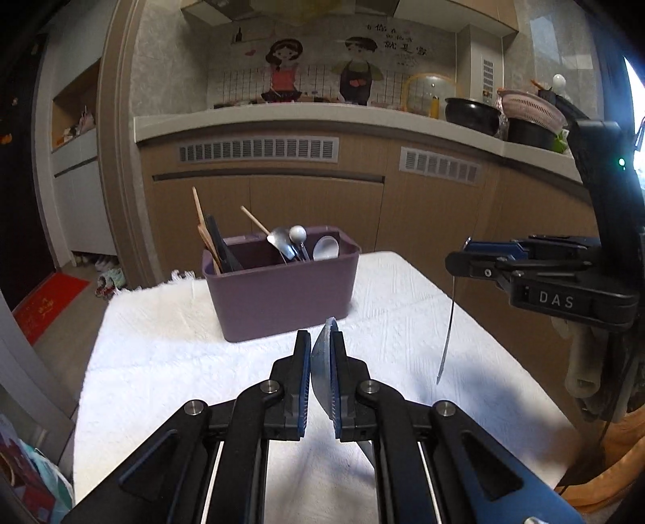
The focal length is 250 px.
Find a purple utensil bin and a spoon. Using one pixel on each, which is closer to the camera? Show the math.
Purple utensil bin: pixel (274, 297), depth: about 28.2 cm
Spoon: pixel (325, 248), depth: about 34.2 cm
Compare the depths: 28.2 < 34.2
Closer: purple utensil bin
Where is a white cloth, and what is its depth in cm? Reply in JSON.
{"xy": [162, 352], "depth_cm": 26.6}
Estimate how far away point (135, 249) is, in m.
0.825
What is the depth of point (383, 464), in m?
0.044
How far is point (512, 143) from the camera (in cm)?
52.6
